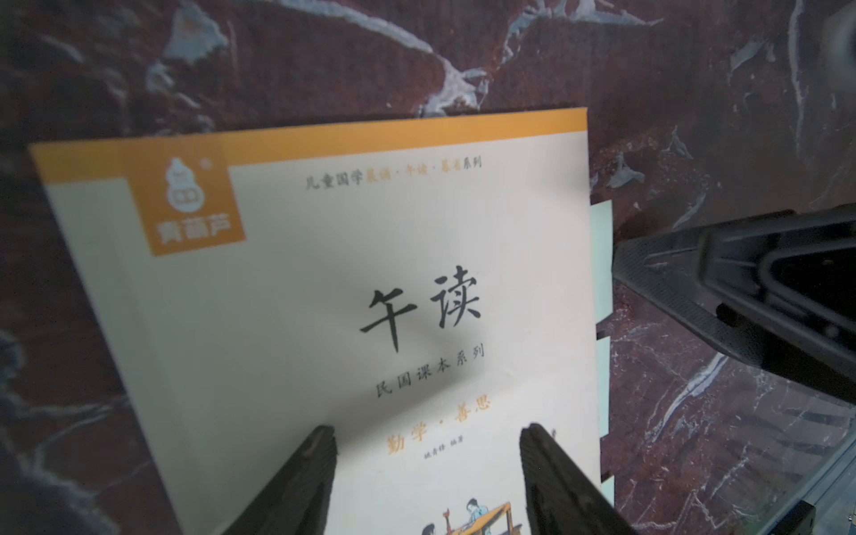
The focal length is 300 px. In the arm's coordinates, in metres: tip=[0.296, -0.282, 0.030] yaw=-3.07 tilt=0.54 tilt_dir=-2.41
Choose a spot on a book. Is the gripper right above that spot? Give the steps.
Book: at (343, 275)
Spot straight below the gripper: (410, 410)
Gap right in the image ≈ -0.022 m
Gap up in the image ≈ 0.048 m
Image right, in the arm's axes = (cos(yaw), sin(yaw)) = (cos(-3.07), sin(-3.07)) = (-0.997, -0.072)
Image up, in the arm's axes = (-sin(yaw), cos(yaw)) = (0.072, -0.997)
Move = gap right × image right + gap up × image up = -0.022 × (-0.997, -0.072) + 0.048 × (0.072, -0.997) = (0.025, -0.046) m
New position = tip + move = (0.296, -0.282) + (0.025, -0.046) = (0.321, -0.328) m
Length of the move = √(0.025² + (-0.046)²) = 0.052 m
Lined up (within 0.02 m)? 0.052 ≥ 0.02, so no
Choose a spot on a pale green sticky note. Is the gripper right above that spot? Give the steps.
Pale green sticky note: at (602, 210)
Spot straight below the gripper: (410, 410)
Gap right in the image ≈ 0.095 m
Gap up in the image ≈ 0.066 m
Image right, in the arm's axes = (cos(yaw), sin(yaw)) = (cos(-3.07), sin(-3.07)) = (-0.997, -0.072)
Image up, in the arm's axes = (-sin(yaw), cos(yaw)) = (0.072, -0.997)
Move = gap right × image right + gap up × image up = 0.095 × (-0.997, -0.072) + 0.066 × (0.072, -0.997) = (-0.090, -0.073) m
New position = tip + move = (0.296, -0.282) + (-0.090, -0.073) = (0.206, -0.355) m
Length of the move = √((-0.090)² + (-0.073)²) = 0.116 m
Lined up (within 0.02 m)? 0.116 ≥ 0.02, so no
